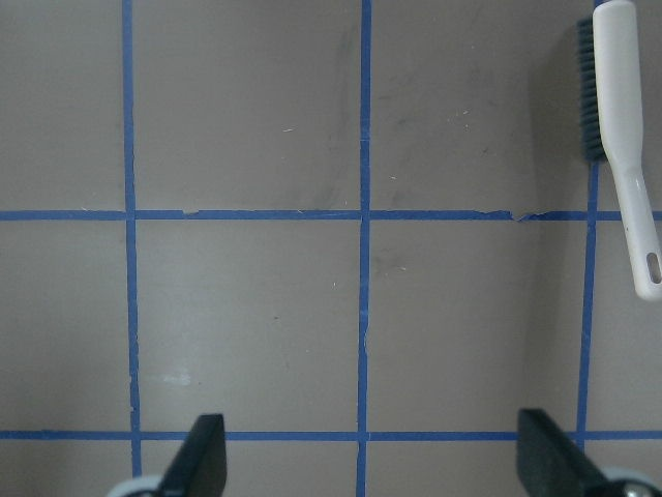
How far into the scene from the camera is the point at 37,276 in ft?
1.66

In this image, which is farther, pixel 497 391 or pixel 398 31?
pixel 497 391

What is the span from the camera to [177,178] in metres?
0.50

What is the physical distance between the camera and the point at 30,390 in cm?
51.5

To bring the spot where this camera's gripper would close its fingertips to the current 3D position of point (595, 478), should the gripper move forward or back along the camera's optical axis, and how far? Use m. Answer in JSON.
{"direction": "back", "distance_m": 0.050}

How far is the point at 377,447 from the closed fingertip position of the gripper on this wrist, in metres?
0.40

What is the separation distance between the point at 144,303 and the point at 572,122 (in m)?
0.48

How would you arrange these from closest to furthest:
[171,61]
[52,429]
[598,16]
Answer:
[598,16], [171,61], [52,429]

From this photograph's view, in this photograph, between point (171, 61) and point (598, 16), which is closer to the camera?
point (598, 16)

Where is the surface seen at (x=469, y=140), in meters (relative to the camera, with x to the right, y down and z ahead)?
(0.141, -0.113, 0.494)

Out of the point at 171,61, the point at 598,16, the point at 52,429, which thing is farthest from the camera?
the point at 52,429

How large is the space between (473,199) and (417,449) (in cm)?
27.6

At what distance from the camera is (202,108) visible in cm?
49.0

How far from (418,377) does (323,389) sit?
0.338ft

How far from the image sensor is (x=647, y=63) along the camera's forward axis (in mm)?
487

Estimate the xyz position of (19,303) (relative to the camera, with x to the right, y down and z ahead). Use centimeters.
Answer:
(-33.2, 5.7, 50.7)

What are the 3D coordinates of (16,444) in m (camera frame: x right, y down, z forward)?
(-0.345, 0.212, 0.520)

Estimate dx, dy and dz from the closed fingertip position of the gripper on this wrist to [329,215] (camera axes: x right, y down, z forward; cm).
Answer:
(-1.5, -9.3, 34.0)

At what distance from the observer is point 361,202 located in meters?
0.50

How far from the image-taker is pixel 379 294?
507 mm

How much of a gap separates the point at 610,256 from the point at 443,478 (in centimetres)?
29.9

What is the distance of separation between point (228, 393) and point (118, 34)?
1.272 ft

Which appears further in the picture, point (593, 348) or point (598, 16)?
point (593, 348)

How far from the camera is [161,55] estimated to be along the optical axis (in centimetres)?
48.6

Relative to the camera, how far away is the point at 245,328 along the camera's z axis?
510mm

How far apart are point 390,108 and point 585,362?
0.34 m

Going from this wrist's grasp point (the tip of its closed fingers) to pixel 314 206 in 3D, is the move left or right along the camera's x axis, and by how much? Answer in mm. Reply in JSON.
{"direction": "left", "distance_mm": 30}
